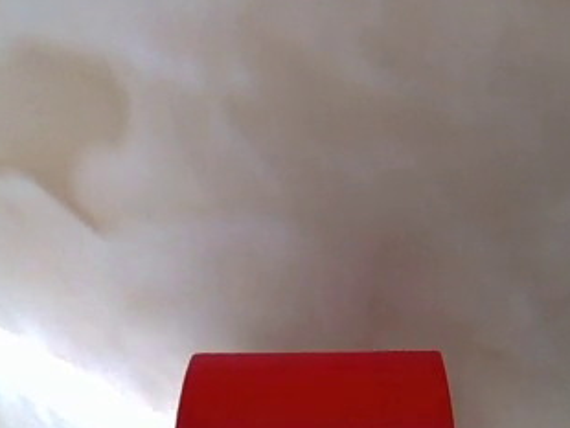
Depth estimate for the surface at [502, 168], please. 114 mm
Tell me the distance from the viewpoint to the surface at [72, 278]. 127 mm
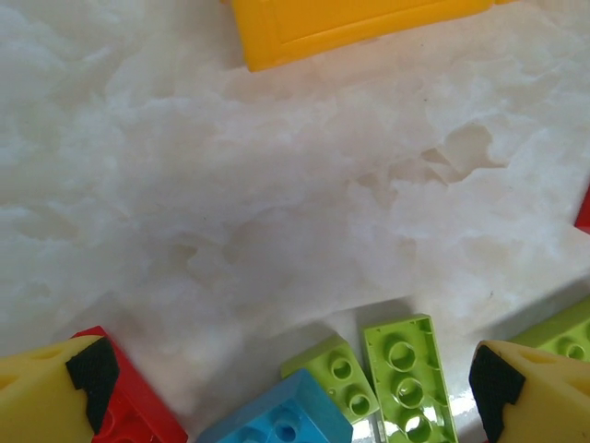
Depth estimate for the surface at [439, 222], please. 182 mm
Tell me the distance from the viewpoint to the surface at [318, 212]. 178 mm
